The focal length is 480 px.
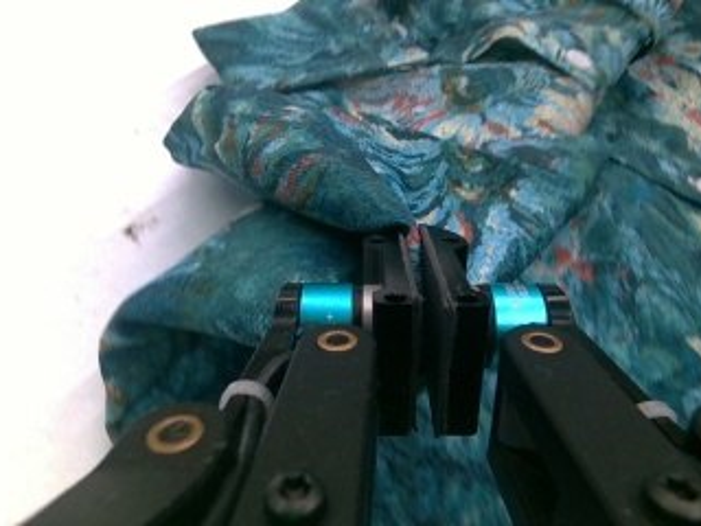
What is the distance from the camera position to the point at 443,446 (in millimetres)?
126

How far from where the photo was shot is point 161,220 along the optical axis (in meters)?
0.19

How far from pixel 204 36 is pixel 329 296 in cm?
19.8

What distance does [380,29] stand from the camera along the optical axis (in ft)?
0.85

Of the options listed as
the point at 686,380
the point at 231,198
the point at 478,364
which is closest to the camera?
the point at 478,364

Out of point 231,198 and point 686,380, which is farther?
point 231,198

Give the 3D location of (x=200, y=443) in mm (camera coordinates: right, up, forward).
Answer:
(-18, -21, 57)

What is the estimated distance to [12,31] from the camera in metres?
0.26

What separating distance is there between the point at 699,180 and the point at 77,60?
307 millimetres

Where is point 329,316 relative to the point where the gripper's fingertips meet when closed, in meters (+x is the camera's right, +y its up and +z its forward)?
(-0.018, -0.003, -0.024)

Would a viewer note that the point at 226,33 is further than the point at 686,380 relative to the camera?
Yes

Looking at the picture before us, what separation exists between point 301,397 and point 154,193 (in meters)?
0.16

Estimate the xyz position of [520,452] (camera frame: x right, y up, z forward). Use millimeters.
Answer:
(26, -29, 72)

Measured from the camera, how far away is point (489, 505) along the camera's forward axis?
4.78 inches

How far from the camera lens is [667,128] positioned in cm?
23.1

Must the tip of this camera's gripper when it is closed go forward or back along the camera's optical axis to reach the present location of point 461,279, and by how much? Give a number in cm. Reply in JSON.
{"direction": "back", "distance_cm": 2.4}

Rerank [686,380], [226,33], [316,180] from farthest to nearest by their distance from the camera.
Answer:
1. [226,33]
2. [686,380]
3. [316,180]

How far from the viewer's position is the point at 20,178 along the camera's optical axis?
19.6cm

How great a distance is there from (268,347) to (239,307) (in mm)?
29

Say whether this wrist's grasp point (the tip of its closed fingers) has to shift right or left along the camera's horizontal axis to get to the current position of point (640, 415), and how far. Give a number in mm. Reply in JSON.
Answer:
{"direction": "right", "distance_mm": 21}

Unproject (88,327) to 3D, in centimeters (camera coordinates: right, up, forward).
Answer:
(-8.6, -2.1, 15.9)

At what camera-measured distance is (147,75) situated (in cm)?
23.9

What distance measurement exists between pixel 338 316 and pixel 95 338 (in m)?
0.11

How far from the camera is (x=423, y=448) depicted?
0.13 meters

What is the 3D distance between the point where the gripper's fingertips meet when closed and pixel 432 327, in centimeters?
2.4
